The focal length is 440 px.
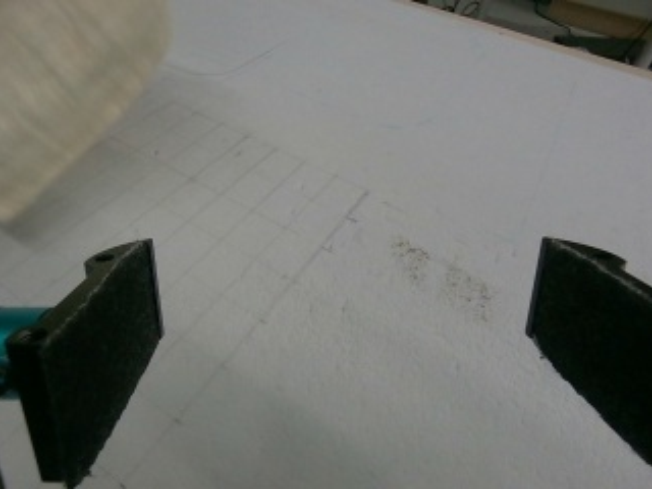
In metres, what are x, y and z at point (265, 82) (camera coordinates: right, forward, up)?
(-0.041, 0.297, 0.110)

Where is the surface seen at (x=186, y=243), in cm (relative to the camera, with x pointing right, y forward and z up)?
(-6.3, 19.5, 0.0)

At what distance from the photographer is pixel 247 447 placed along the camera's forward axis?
141 millimetres

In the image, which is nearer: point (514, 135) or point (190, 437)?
point (190, 437)

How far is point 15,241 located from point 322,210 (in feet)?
0.458

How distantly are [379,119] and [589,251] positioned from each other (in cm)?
21.0

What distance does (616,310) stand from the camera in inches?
3.08

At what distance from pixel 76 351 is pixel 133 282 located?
0.023 m

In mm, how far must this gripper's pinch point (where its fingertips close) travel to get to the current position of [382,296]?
80

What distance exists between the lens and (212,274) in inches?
7.29

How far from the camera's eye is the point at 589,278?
0.276ft

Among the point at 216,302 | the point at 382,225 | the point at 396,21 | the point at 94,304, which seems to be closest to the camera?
the point at 94,304

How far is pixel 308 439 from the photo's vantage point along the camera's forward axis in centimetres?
14.5

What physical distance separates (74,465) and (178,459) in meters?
0.081

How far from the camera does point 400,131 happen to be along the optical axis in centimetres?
27.5

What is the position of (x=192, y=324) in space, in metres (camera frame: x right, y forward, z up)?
(-0.052, 0.168, -0.031)

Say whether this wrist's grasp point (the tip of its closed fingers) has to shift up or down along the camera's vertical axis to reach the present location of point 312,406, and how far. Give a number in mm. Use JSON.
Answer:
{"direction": "down", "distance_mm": 48}

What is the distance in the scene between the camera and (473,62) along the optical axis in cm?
35.3

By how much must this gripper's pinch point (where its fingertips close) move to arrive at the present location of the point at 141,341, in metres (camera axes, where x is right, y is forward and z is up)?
(-0.039, -0.025, -0.011)

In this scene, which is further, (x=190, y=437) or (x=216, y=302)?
(x=216, y=302)

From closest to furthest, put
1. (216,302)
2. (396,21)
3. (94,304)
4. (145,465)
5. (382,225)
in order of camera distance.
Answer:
1. (94,304)
2. (145,465)
3. (216,302)
4. (382,225)
5. (396,21)

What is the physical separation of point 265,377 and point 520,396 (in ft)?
0.306

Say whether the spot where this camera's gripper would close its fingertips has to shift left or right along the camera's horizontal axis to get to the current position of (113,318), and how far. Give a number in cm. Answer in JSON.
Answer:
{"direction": "left", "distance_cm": 4.0}

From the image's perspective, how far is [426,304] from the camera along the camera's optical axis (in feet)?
0.617

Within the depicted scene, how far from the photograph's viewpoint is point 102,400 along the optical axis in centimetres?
7.2

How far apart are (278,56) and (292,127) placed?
94 mm
